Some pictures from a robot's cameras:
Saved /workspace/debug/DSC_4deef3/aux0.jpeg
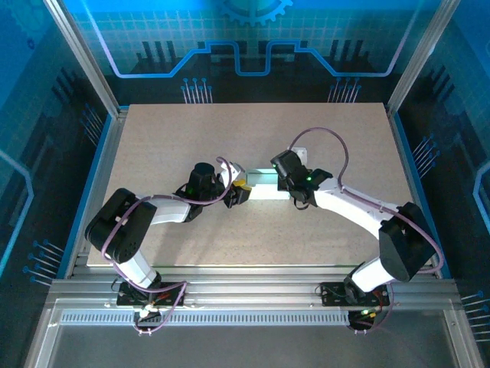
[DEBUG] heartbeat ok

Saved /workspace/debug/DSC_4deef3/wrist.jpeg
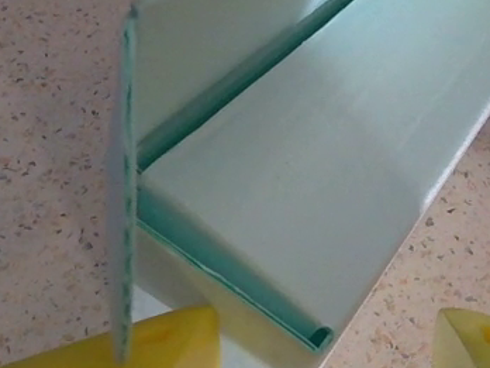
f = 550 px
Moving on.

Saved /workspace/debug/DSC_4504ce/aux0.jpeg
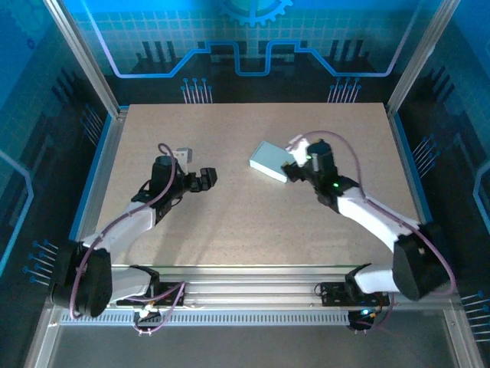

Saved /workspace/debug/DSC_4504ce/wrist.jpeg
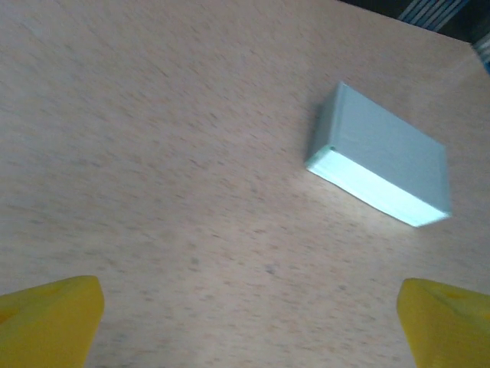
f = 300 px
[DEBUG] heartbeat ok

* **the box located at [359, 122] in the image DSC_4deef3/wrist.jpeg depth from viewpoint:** 10.0 cm
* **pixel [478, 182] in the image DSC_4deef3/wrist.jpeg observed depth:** 22.4 cm
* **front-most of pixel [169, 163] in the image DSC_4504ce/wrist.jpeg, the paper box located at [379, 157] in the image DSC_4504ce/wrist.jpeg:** pixel [169, 163] in the image DSC_4504ce/wrist.jpeg
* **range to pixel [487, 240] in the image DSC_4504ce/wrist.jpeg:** 38.6 cm
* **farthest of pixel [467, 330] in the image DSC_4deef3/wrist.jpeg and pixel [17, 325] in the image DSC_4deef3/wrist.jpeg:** pixel [17, 325] in the image DSC_4deef3/wrist.jpeg
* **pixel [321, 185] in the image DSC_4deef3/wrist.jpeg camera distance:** 9.2 cm
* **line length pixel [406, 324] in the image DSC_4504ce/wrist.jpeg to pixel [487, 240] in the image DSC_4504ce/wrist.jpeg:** 40.2 cm
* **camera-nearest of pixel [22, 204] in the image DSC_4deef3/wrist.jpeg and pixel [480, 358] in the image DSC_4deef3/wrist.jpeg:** pixel [480, 358] in the image DSC_4deef3/wrist.jpeg
